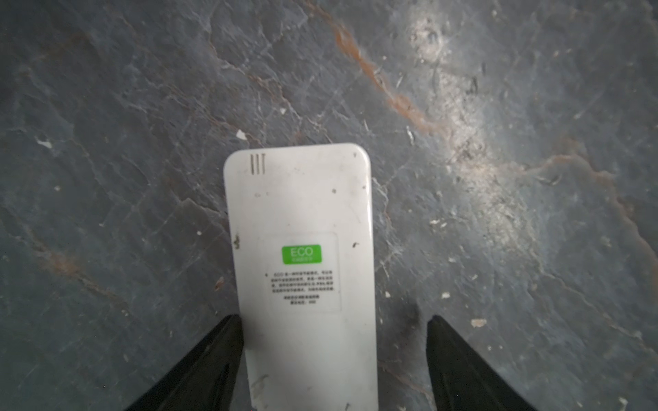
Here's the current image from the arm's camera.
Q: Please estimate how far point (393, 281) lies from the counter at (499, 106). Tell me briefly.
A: approx 0.080 m
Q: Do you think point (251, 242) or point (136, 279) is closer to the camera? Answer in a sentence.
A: Point (251, 242) is closer to the camera.
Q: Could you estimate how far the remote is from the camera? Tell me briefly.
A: Approximately 0.089 m.
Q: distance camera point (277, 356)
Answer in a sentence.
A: Point (277, 356) sits about 0.097 m away.
